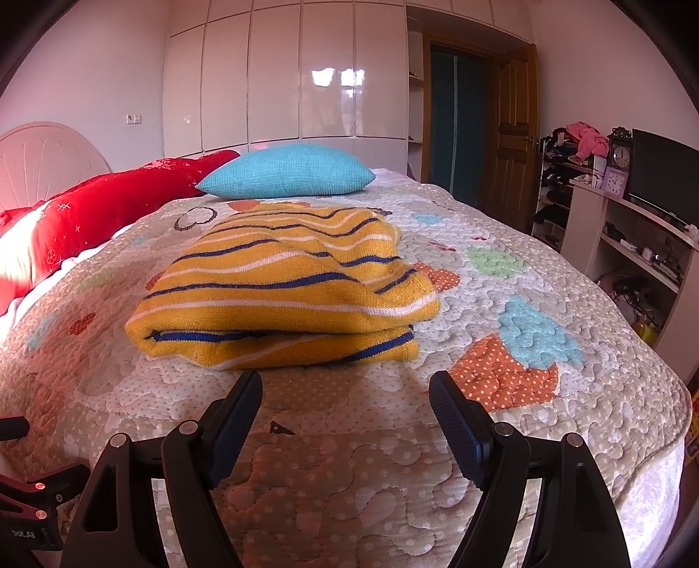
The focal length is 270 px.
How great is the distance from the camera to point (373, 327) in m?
0.159

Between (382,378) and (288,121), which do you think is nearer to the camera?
(382,378)

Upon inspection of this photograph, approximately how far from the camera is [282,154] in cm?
56.7

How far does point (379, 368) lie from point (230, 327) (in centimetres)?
9.2

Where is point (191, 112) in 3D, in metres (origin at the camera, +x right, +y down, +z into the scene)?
(-1.310, -1.592, 1.579)

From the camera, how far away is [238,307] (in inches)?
5.78

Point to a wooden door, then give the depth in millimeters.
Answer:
(511, 144), 1975 millimeters

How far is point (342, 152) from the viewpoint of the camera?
0.596m

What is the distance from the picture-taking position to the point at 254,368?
0.512 feet

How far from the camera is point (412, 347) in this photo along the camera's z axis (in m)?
0.161

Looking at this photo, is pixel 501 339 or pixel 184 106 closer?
pixel 501 339

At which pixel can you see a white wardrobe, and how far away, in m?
[284,79], 1.518 m

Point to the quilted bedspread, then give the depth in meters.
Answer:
[350,459], 0.108 meters

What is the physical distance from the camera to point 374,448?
0.371 feet

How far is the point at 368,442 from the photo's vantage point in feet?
0.379

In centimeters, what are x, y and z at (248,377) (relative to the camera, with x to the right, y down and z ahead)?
(-3.9, 3.1, 10.0)

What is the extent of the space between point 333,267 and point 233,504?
14.8 centimetres

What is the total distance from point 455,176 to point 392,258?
10.589 ft

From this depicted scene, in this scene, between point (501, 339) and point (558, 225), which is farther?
point (558, 225)

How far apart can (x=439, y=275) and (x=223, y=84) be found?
93.77 inches
